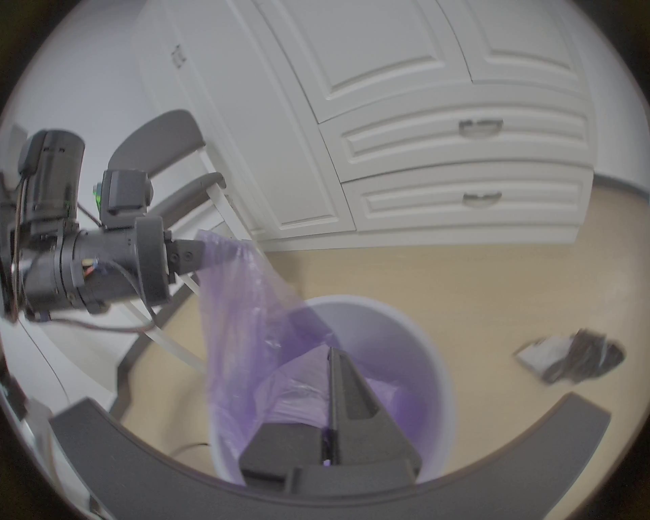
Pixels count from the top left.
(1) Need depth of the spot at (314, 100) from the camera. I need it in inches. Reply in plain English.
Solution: The spot at (314, 100) lies at roughly 14.3 inches from the camera.
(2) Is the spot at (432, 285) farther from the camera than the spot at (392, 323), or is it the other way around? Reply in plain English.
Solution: Of the spot at (432, 285) and the spot at (392, 323), the one with the larger depth is the spot at (432, 285).
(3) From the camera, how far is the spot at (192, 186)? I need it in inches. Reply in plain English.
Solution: The distance between the lens and the spot at (192, 186) is 9.8 inches.
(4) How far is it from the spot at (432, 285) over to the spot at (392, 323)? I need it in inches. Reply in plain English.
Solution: As the crow flies, the spot at (432, 285) to the spot at (392, 323) is 13.6 inches.
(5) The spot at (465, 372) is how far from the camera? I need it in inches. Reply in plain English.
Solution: In this image, the depth of the spot at (465, 372) is roughly 9.4 inches.
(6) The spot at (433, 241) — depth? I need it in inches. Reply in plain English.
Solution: The spot at (433, 241) has a depth from the camera of 20.5 inches.
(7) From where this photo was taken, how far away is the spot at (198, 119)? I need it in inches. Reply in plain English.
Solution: Relative to the camera, the spot at (198, 119) sits at a depth of 19.5 inches.
